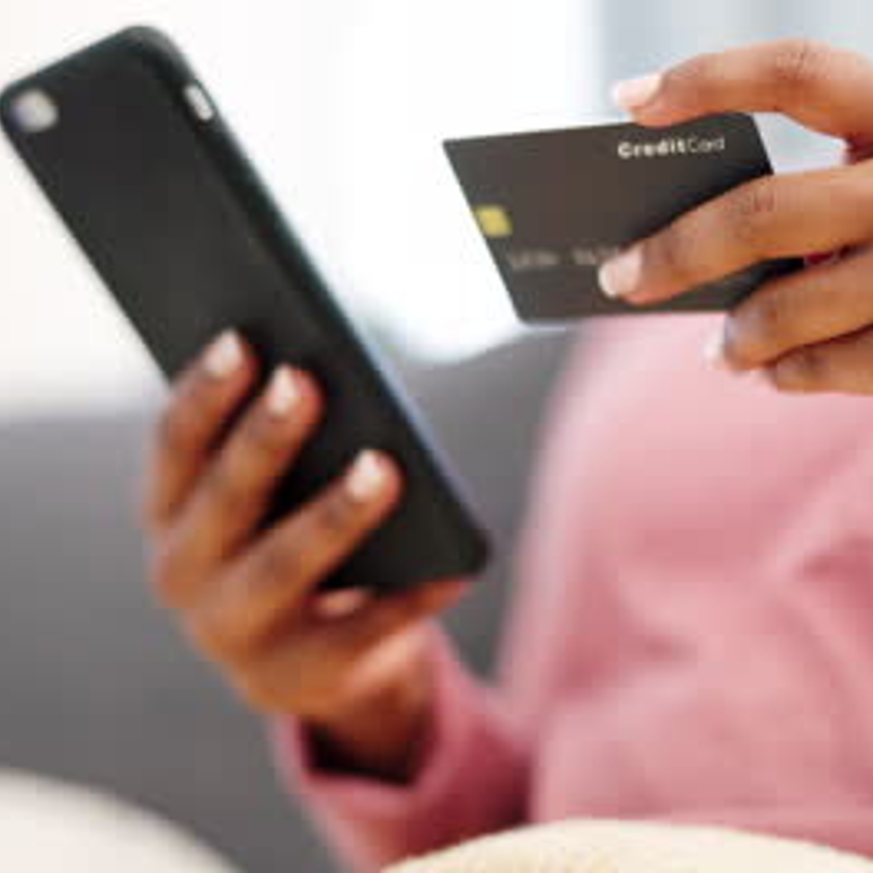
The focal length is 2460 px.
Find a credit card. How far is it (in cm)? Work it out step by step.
Location: (603, 206)
Edge pixels: (477, 219), (768, 173)
Size in the image = √((768 - 477)² + (219 - 173)²) = 295 px
Real size ≈ 6.7 cm
Depth = focal length · real size / size in the image = 2460 · 6.7 / 295 = 55.9 cm
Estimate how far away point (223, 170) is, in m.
0.637
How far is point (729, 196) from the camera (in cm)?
51.8
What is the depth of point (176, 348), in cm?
69.5
